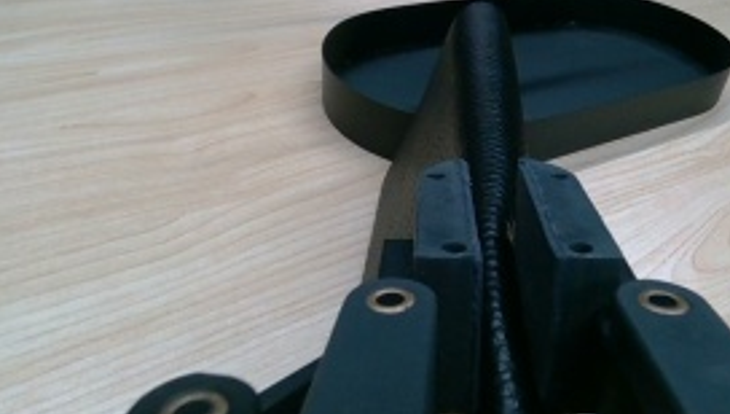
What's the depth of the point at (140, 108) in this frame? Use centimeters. 32.6
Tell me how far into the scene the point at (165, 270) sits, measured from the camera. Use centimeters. 23.4
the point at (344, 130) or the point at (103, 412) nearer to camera point at (103, 412)
